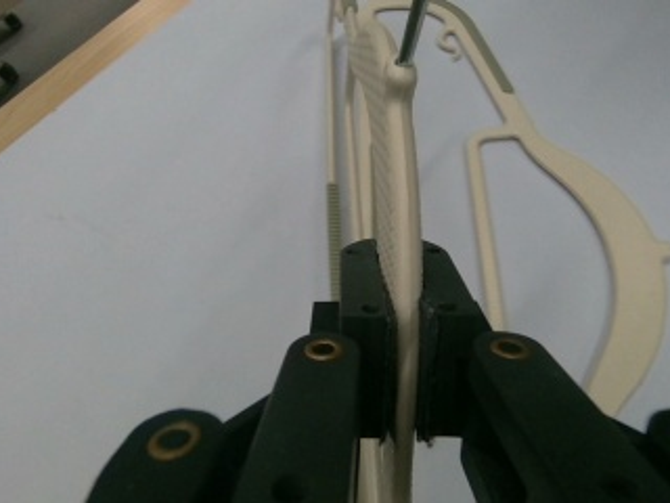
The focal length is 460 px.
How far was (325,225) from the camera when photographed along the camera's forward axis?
228mm

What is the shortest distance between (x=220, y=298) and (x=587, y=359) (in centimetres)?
16.1

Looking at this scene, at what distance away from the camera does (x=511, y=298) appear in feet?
0.617

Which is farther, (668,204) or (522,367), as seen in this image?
(668,204)

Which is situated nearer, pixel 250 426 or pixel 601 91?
pixel 250 426

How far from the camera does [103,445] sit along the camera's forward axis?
0.199 meters

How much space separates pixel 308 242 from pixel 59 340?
0.136 m

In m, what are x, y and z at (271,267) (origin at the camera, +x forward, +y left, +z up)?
(0.224, 0.031, -0.008)

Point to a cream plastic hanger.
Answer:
(392, 158)

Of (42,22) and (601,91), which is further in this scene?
(42,22)

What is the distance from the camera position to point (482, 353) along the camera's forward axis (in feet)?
0.228

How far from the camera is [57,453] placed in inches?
7.95

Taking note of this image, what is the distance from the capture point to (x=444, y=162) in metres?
0.230

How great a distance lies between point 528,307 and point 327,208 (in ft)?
0.348

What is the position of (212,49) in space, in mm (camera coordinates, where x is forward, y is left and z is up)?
(325, 87, 144)

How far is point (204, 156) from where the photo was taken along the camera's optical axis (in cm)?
27.4

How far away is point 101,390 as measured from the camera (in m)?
0.212

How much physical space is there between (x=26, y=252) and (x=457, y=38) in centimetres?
28.6
